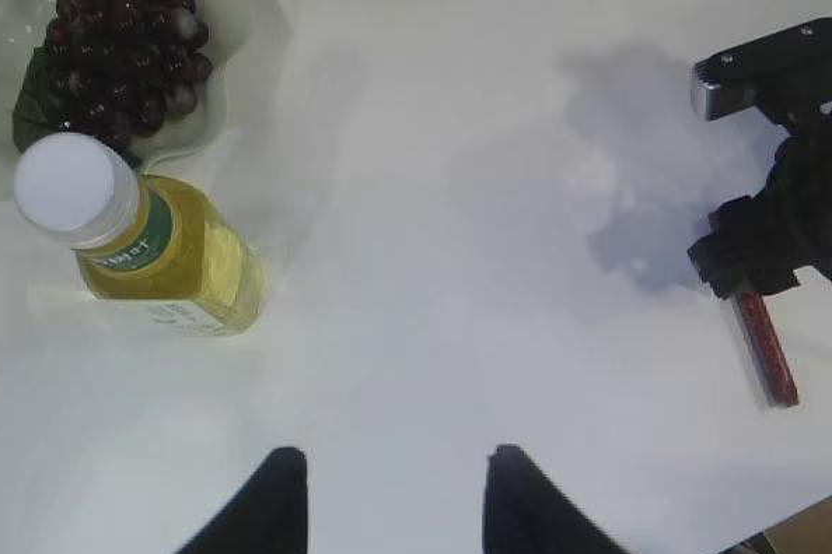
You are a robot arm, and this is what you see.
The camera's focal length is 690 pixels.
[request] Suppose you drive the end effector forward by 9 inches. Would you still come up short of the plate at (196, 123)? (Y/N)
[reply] Y
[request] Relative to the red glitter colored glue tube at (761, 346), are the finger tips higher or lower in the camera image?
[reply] lower
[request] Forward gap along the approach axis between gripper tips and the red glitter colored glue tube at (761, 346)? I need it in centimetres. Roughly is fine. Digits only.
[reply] 30
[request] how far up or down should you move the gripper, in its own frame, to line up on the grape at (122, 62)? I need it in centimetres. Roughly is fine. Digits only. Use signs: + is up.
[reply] +6
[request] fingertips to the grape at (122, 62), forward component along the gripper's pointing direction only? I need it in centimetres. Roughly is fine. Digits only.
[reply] 33
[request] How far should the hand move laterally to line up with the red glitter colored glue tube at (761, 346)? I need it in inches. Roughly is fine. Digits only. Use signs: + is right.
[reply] +9
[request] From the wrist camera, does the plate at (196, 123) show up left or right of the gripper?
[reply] left
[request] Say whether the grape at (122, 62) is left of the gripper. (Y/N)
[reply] Y
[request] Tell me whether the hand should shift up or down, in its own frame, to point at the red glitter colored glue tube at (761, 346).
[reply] down
